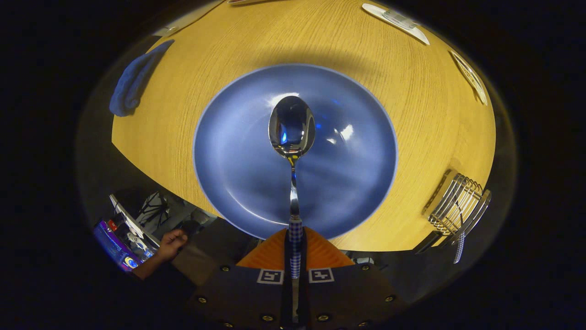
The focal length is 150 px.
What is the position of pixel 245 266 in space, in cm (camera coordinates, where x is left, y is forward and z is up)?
(3.1, 6.7, -6.5)

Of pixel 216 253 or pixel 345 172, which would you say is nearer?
pixel 345 172

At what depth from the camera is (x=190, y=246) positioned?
27.0 cm

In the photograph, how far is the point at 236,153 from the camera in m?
0.151

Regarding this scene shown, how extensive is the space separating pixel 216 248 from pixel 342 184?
0.381 m

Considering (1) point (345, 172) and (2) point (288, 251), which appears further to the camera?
(1) point (345, 172)

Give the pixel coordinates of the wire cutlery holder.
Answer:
(453,204)

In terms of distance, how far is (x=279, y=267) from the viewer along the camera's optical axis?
7.6 cm

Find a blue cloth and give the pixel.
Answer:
(132, 82)

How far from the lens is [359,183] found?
0.515ft

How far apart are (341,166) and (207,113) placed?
14.8 centimetres

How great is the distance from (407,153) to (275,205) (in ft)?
0.604

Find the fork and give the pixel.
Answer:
(459, 245)

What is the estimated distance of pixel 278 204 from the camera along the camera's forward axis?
6.68 inches

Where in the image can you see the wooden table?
(421,105)

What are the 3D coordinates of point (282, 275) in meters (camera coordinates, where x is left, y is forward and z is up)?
(0.008, 0.063, -0.066)

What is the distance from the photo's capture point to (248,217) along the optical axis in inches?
6.53

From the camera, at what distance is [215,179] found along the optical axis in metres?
0.149

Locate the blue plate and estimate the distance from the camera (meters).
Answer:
(237,156), 0.152 meters

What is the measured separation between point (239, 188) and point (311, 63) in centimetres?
18.1

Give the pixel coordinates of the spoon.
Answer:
(292, 126)

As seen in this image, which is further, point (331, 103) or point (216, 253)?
point (216, 253)

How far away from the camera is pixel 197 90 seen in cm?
12.9
